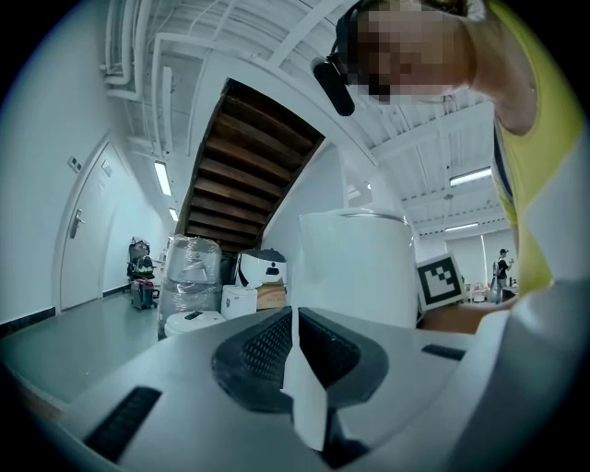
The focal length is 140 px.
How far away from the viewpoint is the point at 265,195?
207.6 cm

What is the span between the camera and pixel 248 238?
2.565m

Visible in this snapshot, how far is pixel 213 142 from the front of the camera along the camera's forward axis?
127.9 centimetres

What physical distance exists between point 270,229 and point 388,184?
2.130 m

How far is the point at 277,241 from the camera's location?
7.214 ft

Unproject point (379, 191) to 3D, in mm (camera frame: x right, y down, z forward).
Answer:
(1288, -697, 1851)

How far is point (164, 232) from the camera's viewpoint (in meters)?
4.001

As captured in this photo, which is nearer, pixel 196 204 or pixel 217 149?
pixel 217 149

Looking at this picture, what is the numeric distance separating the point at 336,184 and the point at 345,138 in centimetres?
61.8

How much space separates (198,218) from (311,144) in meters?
1.939

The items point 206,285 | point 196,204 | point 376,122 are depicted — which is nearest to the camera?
point 206,285

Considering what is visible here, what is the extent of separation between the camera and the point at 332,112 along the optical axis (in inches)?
45.34

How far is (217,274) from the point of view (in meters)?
1.291

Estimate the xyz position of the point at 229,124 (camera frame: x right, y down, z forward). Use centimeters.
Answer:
(-70.2, -122.4, 118.7)

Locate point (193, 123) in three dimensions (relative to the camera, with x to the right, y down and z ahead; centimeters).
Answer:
(-120.8, -137.7, 116.6)

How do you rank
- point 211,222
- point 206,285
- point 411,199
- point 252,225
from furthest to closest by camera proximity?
point 411,199, point 252,225, point 211,222, point 206,285

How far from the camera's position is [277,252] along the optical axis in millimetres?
1644

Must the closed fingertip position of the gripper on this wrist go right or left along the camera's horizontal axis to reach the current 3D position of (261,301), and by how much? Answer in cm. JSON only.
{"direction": "left", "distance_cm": 28.9}

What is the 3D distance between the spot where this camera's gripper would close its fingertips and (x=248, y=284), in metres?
1.273

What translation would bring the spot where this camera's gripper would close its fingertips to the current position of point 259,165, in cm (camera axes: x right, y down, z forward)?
(-44.3, -96.9, 151.7)

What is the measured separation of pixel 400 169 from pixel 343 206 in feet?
5.768

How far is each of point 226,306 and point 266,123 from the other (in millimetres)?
1929

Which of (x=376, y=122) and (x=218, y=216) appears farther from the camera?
(x=218, y=216)

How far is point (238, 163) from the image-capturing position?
5.248 feet

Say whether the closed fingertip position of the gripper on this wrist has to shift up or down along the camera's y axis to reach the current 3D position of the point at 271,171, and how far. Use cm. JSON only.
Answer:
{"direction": "up", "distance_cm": 92.7}

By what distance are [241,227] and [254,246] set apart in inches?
20.14

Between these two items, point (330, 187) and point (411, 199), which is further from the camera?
point (411, 199)
